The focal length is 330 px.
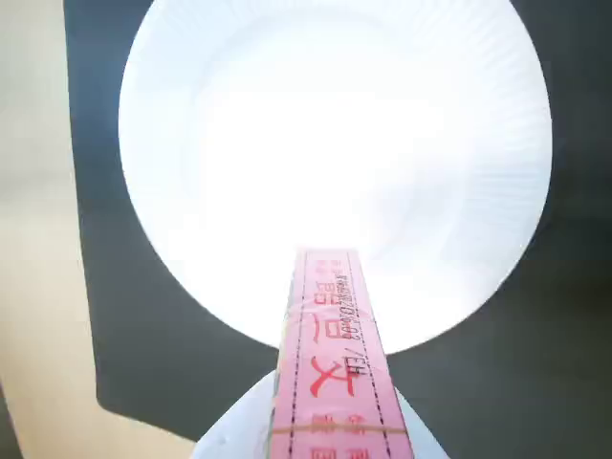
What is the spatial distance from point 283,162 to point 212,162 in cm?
4.4

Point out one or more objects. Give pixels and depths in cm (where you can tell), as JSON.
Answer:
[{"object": "white dish", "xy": [336, 143], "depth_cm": 17.4}, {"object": "pink box", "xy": [336, 362]}]

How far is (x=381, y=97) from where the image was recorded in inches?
6.38

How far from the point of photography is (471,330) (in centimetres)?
19.3

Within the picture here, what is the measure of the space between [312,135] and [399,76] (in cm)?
4.8

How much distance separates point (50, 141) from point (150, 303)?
132mm

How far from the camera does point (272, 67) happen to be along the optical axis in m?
0.169

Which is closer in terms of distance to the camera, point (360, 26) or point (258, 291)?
point (360, 26)

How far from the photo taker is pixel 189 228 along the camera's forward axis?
0.689ft

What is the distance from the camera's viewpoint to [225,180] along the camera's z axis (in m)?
0.198

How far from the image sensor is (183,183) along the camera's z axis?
20.3 centimetres

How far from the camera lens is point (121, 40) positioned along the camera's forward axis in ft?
0.614

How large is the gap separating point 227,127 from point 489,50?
12.8 cm

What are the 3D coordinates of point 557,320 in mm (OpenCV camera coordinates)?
(147, 37, 175)

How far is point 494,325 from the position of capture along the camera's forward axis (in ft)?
0.615

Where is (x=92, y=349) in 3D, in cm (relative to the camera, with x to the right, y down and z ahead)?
(-16.8, 8.8, 29.9)
